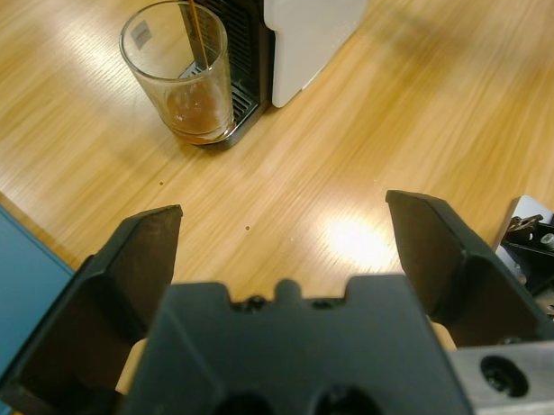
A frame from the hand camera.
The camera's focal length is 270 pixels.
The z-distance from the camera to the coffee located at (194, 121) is 22.5 centimeters.
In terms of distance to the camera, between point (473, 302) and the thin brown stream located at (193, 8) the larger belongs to the thin brown stream located at (193, 8).
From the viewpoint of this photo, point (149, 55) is 22.0 centimeters away.
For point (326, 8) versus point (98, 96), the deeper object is point (98, 96).
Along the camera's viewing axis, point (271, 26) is 20.1 centimeters out.
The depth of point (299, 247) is 26.1 centimeters.
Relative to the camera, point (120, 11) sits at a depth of 33.5 centimeters.
